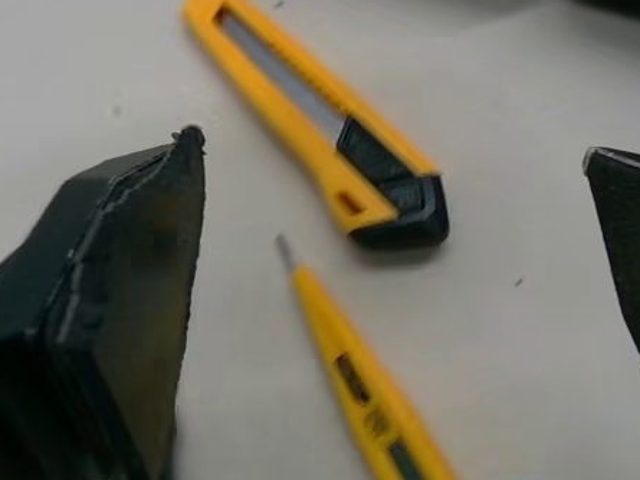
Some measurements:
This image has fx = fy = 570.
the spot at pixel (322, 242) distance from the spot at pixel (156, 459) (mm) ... 129
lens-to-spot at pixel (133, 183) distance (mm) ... 73
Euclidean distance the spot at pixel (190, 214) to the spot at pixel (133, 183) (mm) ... 21
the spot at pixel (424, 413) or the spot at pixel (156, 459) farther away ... spot at pixel (424, 413)
